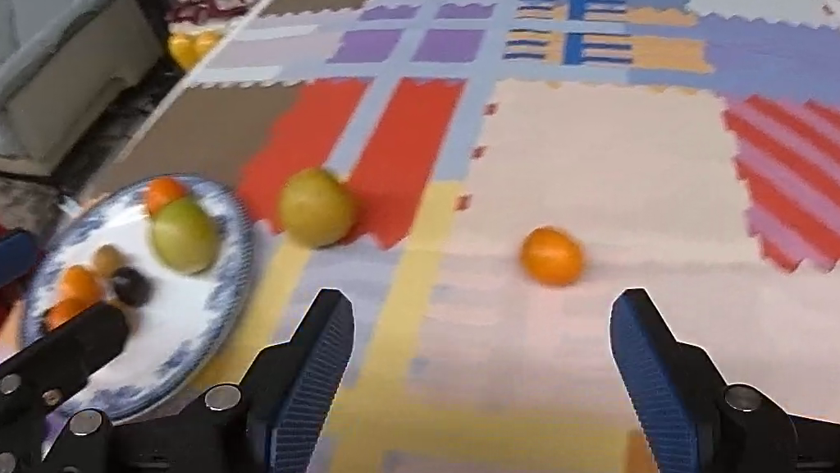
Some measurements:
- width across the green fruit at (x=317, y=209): 1.9 inches
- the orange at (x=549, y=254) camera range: 10.3 inches
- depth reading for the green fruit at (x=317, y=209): 11.3 inches
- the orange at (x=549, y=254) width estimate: 1.4 inches
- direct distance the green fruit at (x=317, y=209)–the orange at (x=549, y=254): 5.3 inches
